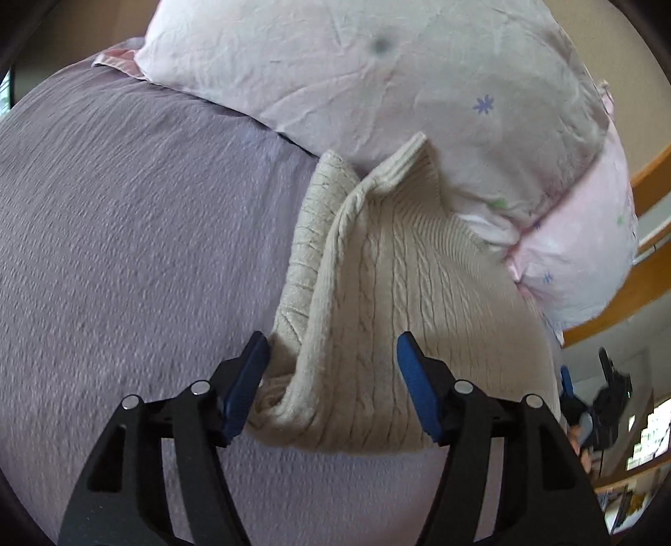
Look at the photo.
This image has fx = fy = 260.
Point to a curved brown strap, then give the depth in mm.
Not in frame.
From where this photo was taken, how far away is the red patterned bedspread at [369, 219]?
Can't see any red patterned bedspread.
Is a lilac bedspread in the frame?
Yes.
